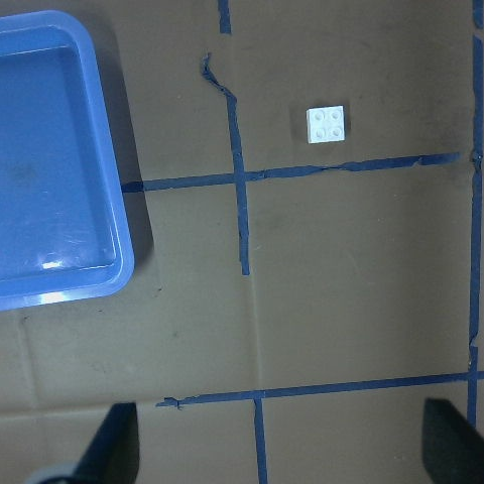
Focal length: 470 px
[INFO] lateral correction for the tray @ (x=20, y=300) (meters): left 0.234
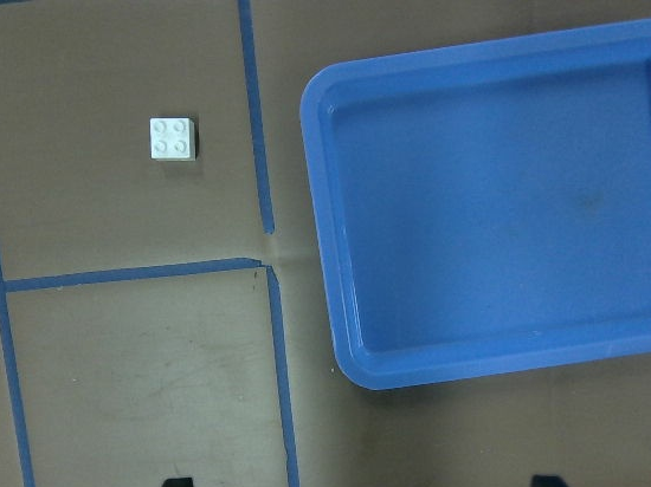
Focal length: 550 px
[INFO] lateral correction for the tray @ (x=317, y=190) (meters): left 0.019
